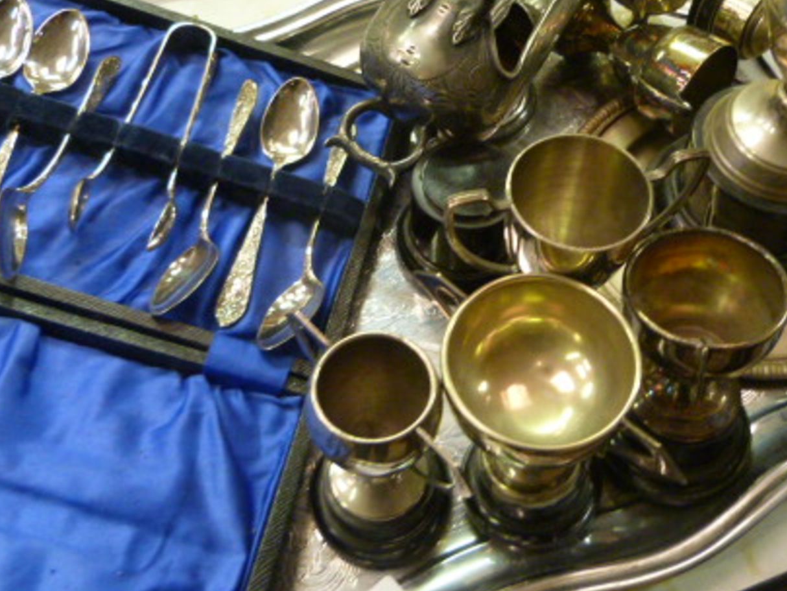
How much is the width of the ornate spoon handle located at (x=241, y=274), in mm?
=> 10 mm
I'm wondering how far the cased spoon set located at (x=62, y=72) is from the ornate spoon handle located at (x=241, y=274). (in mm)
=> 140 mm
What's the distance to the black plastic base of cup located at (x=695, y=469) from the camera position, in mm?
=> 525 mm
